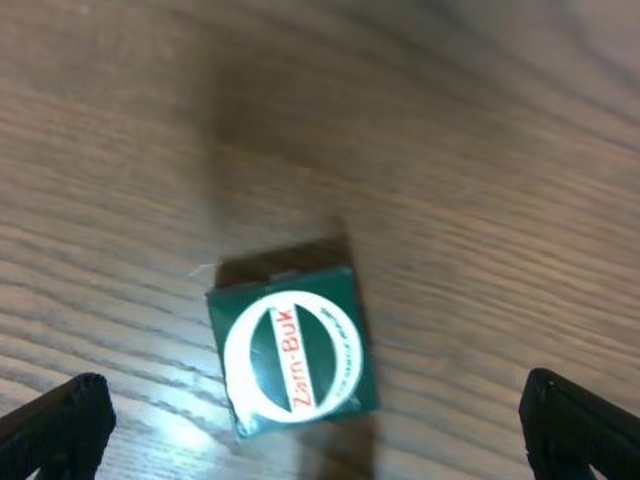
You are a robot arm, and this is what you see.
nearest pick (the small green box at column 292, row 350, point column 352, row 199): the small green box at column 292, row 350
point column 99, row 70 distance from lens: 0.189 meters
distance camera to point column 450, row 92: 0.206 meters
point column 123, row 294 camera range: 0.197 meters
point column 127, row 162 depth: 0.193 meters
